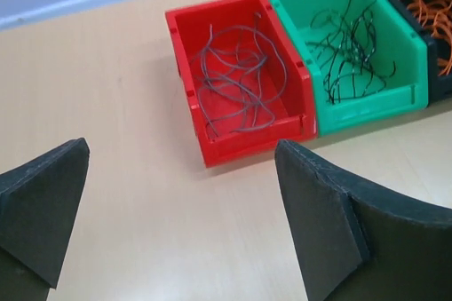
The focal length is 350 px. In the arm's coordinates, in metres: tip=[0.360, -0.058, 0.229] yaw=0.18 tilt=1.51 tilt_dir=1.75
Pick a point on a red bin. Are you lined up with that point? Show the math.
Red bin: pixel (256, 142)
Going straight down, the gripper lands at: (215, 258)
Offset right in the image: about 0.048 m
Offset up in the image: about 0.102 m
Image right, in the arm's axes = (cos(yaw), sin(yaw)) = (cos(0.18), sin(0.18)) = (0.984, 0.179)
Image up, in the arm's axes = (-sin(yaw), cos(yaw)) = (-0.179, 0.984)
Move = offset right * image right + offset up * image up = 0.048 * (0.984, 0.179) + 0.102 * (-0.179, 0.984) = (0.029, 0.109) m
New position = tip + move = (0.360, -0.058) + (0.029, 0.109) = (0.389, 0.051) m
Distance to move = sqrt(0.029^2 + 0.109^2) = 0.113 m
Lined up (within 0.02 m)? 0.113 >= 0.02, so no
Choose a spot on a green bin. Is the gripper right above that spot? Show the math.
Green bin: pixel (370, 106)
Going straight down, the gripper lands at: (215, 258)
Offset right in the image: about 0.168 m
Offset up in the image: about 0.131 m
Image right, in the arm's axes = (cos(yaw), sin(yaw)) = (cos(0.18), sin(0.18)) = (0.984, 0.179)
Image up, in the arm's axes = (-sin(yaw), cos(yaw)) = (-0.179, 0.984)
Move = offset right * image right + offset up * image up = 0.168 * (0.984, 0.179) + 0.131 * (-0.179, 0.984) = (0.142, 0.159) m
New position = tip + move = (0.360, -0.058) + (0.142, 0.159) = (0.502, 0.101) m
Distance to move = sqrt(0.142^2 + 0.159^2) = 0.213 m
Lined up (within 0.02 m)? 0.213 >= 0.02, so no
